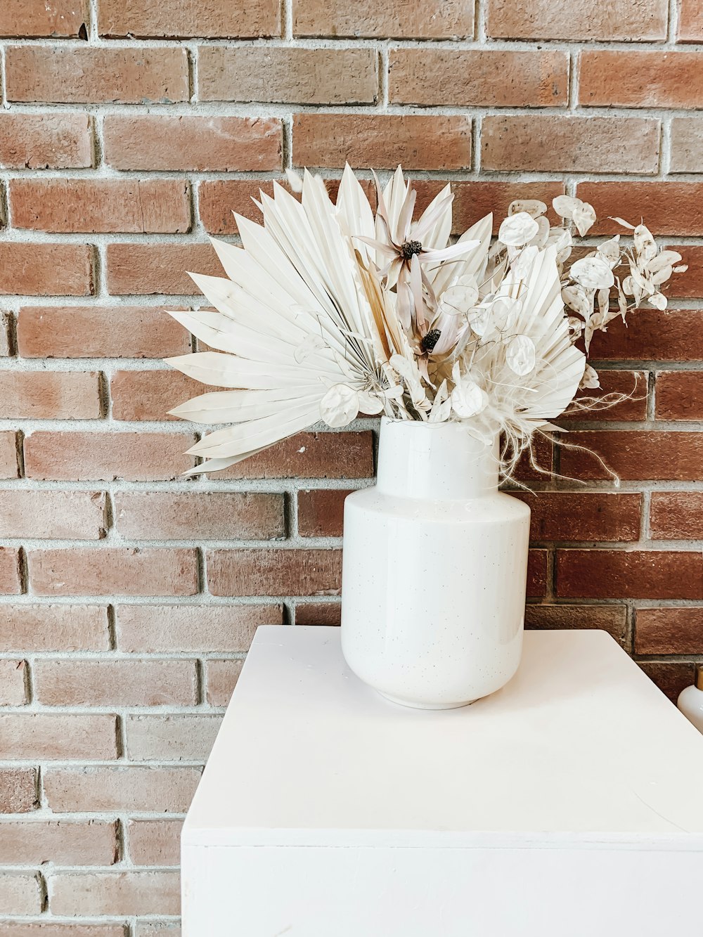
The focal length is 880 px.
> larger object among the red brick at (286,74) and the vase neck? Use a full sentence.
When the red brick at (286,74) is compared to the vase neck, the one with the greater longest dimension is the red brick.
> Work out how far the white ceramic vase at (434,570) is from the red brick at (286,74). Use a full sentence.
Going straight from the white ceramic vase at (434,570) to the red brick at (286,74) covers 57 cm.
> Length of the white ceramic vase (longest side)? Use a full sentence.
Measured along its longest side, the white ceramic vase is about 25 cm.
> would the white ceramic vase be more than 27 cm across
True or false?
false
